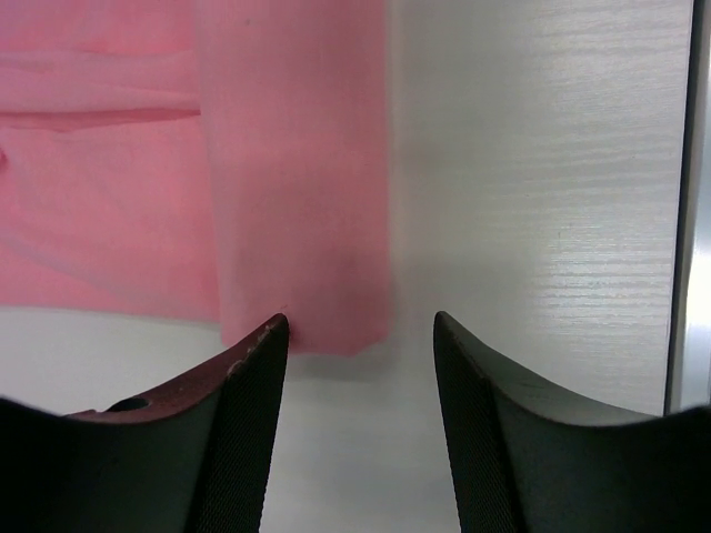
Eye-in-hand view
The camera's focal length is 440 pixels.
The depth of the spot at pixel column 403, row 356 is 6.9 inches.
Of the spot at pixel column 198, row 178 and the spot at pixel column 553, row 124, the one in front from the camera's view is the spot at pixel column 553, row 124.
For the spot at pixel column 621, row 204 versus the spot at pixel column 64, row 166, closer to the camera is the spot at pixel column 621, row 204.
